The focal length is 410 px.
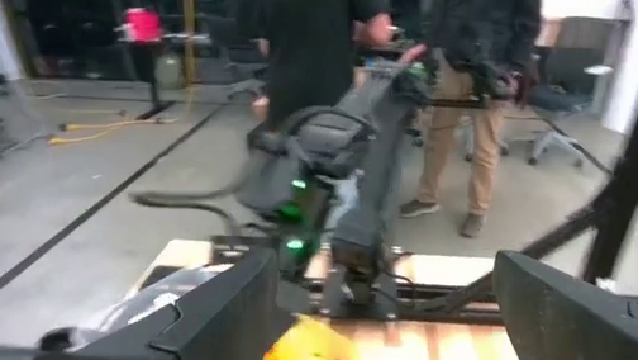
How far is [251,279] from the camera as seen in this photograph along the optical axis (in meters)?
0.085

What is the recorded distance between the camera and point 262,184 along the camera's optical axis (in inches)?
15.12

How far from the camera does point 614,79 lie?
3.904 m

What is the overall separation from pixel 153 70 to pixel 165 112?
488 millimetres

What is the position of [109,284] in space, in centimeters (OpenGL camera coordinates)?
(-102.8, -51.7, -208.0)

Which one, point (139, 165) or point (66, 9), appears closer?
point (139, 165)

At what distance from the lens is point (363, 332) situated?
642 millimetres

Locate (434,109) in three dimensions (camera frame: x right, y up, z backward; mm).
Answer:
(575, 347, -2006)

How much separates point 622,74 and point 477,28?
3.064 metres

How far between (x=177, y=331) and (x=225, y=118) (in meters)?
4.610

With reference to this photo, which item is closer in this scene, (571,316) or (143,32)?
(571,316)

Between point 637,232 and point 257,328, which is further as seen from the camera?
point 637,232

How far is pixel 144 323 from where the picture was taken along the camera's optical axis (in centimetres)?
6.7

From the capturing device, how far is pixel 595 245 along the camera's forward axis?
0.563 meters

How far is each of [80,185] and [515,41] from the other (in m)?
2.998

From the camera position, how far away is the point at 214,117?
15.019 feet

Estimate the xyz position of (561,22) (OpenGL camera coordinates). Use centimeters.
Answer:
(206.9, 134.8, -337.6)

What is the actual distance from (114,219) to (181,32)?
9.387ft

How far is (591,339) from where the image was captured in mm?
65

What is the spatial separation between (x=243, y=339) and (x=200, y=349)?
0.061ft

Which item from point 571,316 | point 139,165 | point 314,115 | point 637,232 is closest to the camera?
point 571,316

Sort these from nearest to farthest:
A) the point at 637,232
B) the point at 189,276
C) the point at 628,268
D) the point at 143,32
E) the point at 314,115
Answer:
the point at 314,115 < the point at 189,276 < the point at 628,268 < the point at 637,232 < the point at 143,32

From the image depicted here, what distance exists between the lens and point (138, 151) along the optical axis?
3.695 meters
